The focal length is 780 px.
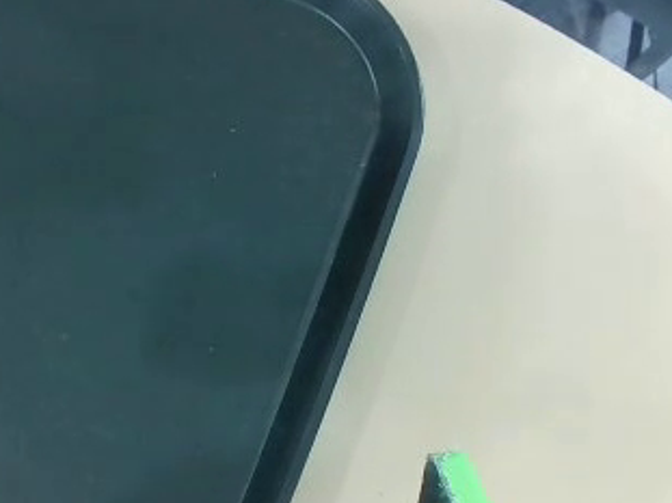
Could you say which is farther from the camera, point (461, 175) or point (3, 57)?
point (461, 175)

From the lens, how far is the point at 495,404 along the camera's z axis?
31.3 centimetres

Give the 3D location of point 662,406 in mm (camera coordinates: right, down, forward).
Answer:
(152, 70, 336)

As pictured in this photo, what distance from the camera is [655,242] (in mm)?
342

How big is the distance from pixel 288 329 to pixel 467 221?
0.087 meters

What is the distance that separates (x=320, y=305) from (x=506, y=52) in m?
0.140

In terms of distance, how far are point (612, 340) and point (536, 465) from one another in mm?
64

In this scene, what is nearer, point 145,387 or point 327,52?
point 145,387

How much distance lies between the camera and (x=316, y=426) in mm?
276

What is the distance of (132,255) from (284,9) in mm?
115

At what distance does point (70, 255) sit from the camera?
0.270 metres

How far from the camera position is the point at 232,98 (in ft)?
0.959

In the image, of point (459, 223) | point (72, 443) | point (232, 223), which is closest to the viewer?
point (72, 443)

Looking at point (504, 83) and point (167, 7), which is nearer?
point (167, 7)

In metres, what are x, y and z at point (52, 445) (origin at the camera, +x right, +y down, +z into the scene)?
(-0.100, 0.070, 0.261)

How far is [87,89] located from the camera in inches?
10.95

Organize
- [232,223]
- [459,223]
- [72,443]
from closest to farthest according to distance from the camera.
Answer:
[72,443] → [232,223] → [459,223]

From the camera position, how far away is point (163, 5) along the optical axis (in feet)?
0.948

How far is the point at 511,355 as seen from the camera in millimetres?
317

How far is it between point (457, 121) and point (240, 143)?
0.303 feet

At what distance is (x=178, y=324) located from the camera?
0.278m

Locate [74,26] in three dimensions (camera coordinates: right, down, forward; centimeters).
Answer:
(-9.8, -8.7, 27.9)

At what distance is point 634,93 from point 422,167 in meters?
0.119
